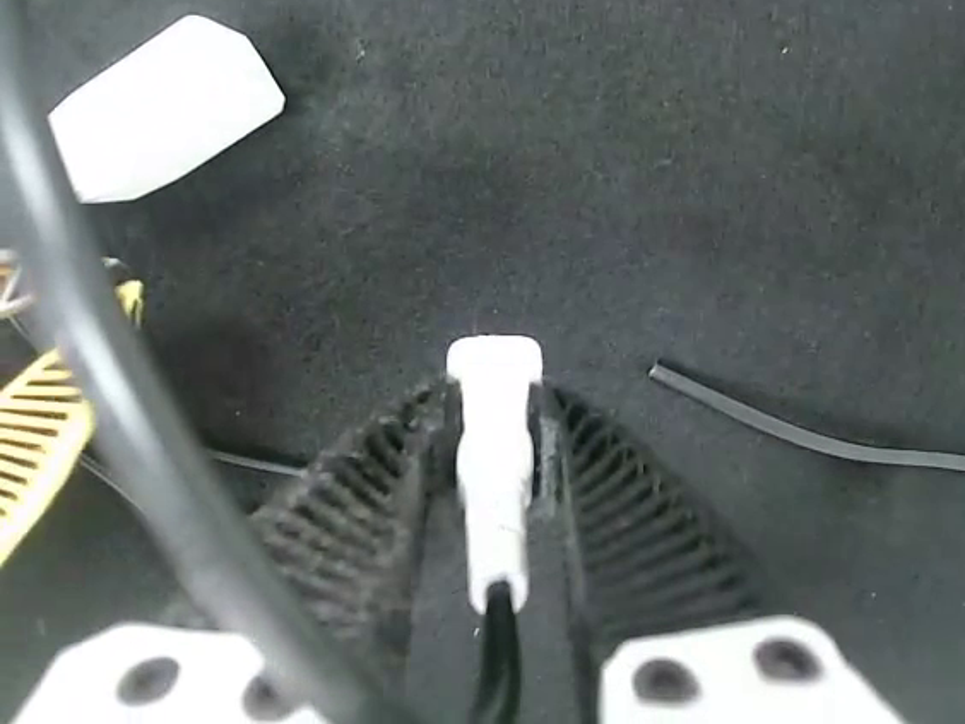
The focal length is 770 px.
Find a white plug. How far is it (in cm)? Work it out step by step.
Location: (497, 368)
Endpoints: (494, 336), (494, 582)
Size in the image = 582 - 336 = 246 px
True size ≈ 4.1 cm
Depth = focal length × true size / size in the image = 770 × 4.1 / 246 = 12.8 cm
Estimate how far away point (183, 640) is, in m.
0.076
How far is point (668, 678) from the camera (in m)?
0.077
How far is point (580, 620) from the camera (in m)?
0.086
